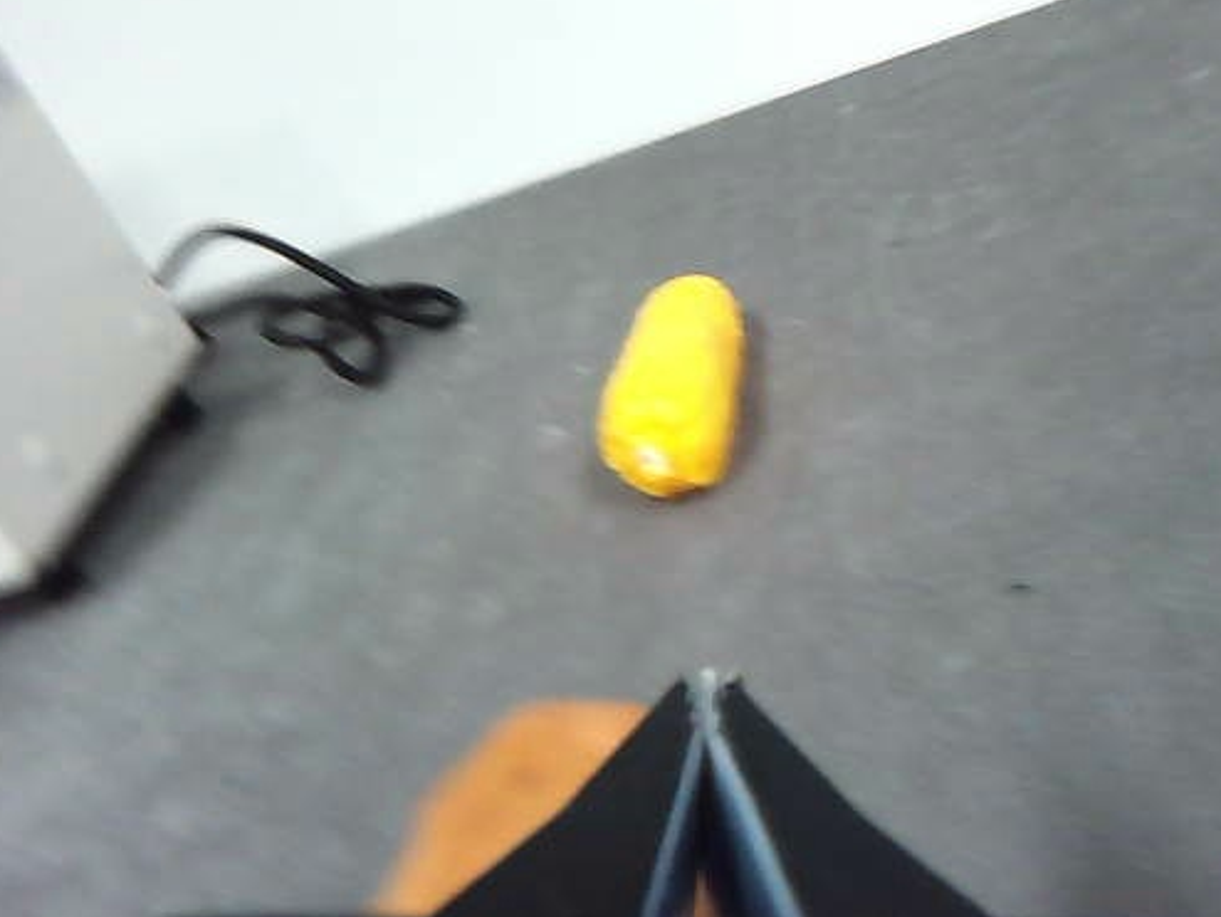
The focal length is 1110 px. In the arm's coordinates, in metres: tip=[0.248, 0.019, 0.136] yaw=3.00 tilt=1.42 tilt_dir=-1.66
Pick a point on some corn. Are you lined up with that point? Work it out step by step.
Corn: at (671, 396)
Spot straight below the gripper: below the picture
Error right in the picture ≈ -0.037 m
Error up in the picture ≈ 0.245 m
Picture right, in the arm's axes = (cos(yaw), sin(yaw)) = (cos(3.00), sin(3.00)) = (-0.990, 0.141)
Picture up, in the arm's axes = (-sin(yaw), cos(yaw)) = (-0.141, -0.990)
Move = error right × picture right + error up × picture up = -0.037 × (-0.990, 0.141) + 0.245 × (-0.141, -0.990) = (0.002, -0.248) m
Goal = tip + move = (0.248, 0.019) + (0.002, -0.248) = (0.250, -0.229) m
Distance to move = √(0.002² + (-0.248)²) = 0.248 m
Lined up (within 0.02 m)? 0.248 ≥ 0.02, so no
